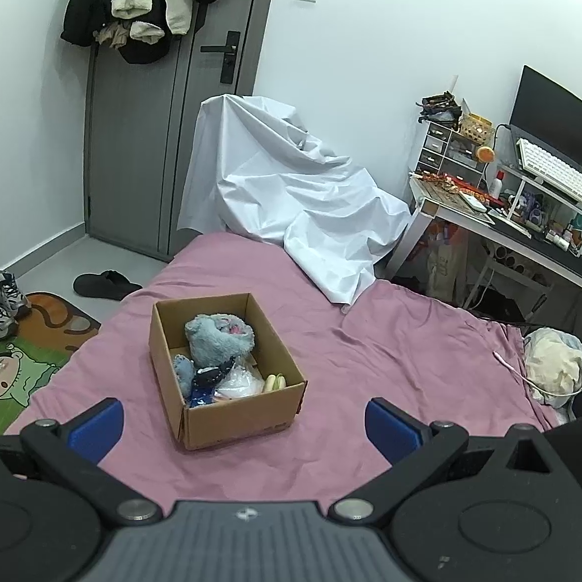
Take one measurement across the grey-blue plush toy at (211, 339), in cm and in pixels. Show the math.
Physical size: about 9.6 cm
Edges: (189, 345), (252, 329)
Size in pixels = sqrt((252 - 189)^2 + (345 - 329)^2) = 65 px
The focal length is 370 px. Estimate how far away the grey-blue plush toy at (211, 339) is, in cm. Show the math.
Depth = focal length * physical size / size in pixels = 370 * 9.6 / 65 = 54.6 cm
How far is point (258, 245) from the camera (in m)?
0.886
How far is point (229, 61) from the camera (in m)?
1.121
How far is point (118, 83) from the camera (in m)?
1.292
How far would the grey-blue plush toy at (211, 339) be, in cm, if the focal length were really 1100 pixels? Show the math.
Depth = focal length * physical size / size in pixels = 1100 * 9.6 / 65 = 162.5 cm
